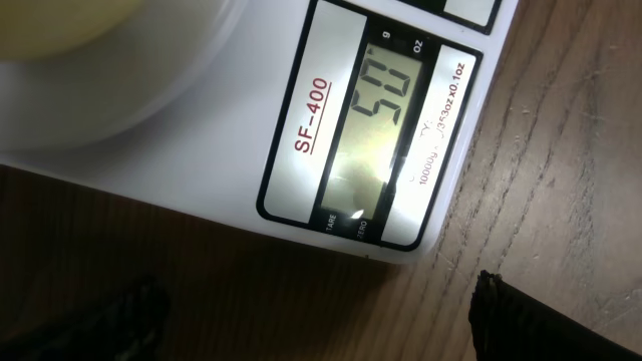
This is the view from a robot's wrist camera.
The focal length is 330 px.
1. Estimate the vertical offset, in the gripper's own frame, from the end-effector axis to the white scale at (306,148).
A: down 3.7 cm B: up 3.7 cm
B: up 3.7 cm
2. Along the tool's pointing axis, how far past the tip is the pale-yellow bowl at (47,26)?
1.1 cm
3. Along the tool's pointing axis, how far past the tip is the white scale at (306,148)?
2.3 cm
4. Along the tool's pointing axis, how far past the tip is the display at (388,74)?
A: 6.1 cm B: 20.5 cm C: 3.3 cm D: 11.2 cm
C: 3.3 cm
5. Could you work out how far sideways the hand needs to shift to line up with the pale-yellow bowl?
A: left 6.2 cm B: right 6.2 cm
A: left 6.2 cm
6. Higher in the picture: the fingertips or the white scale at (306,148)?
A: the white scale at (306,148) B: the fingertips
A: the white scale at (306,148)
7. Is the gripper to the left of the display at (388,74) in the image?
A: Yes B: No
A: Yes
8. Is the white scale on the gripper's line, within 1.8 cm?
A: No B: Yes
A: No
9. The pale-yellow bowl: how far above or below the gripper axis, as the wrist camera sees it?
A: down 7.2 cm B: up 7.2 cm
B: up 7.2 cm
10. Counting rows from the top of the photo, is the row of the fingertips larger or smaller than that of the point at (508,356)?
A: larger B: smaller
B: smaller
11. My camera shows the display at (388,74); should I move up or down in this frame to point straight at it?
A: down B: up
B: up
